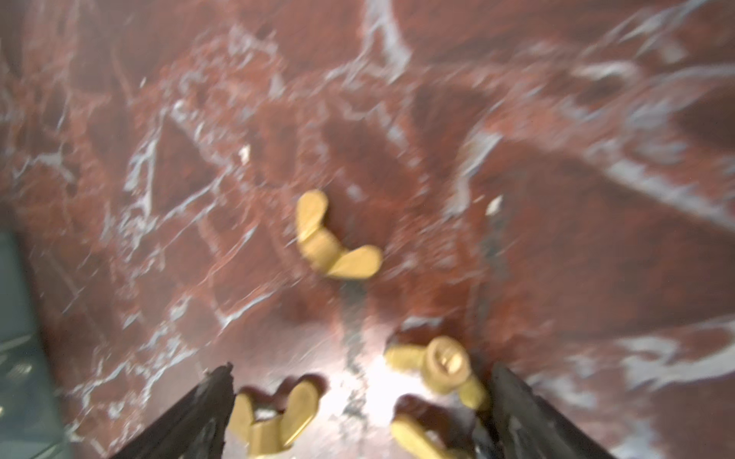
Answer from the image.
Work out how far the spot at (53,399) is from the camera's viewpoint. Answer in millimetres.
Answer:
approximately 162 millimetres
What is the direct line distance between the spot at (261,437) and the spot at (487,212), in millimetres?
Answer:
approximately 123 millimetres
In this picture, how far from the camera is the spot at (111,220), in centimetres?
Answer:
approximately 13.8 centimetres
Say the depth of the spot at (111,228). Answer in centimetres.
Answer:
approximately 13.9 centimetres
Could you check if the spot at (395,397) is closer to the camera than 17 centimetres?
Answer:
yes
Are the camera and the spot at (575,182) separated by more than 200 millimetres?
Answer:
no
